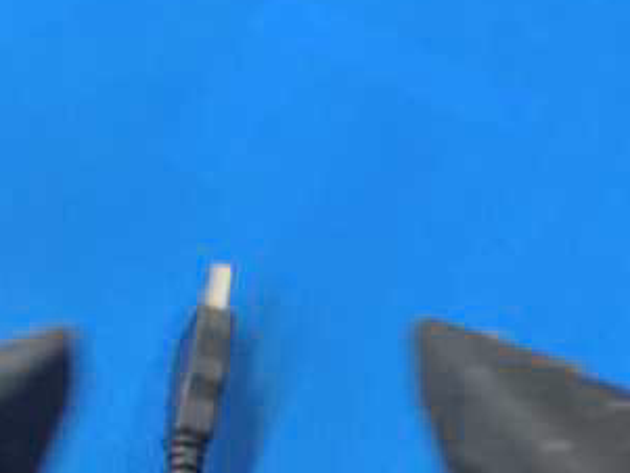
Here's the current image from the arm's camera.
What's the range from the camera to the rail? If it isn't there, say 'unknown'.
unknown
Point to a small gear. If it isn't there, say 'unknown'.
unknown
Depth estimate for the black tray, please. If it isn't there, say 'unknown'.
unknown
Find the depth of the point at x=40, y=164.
29.8cm.
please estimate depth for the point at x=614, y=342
29.1cm.
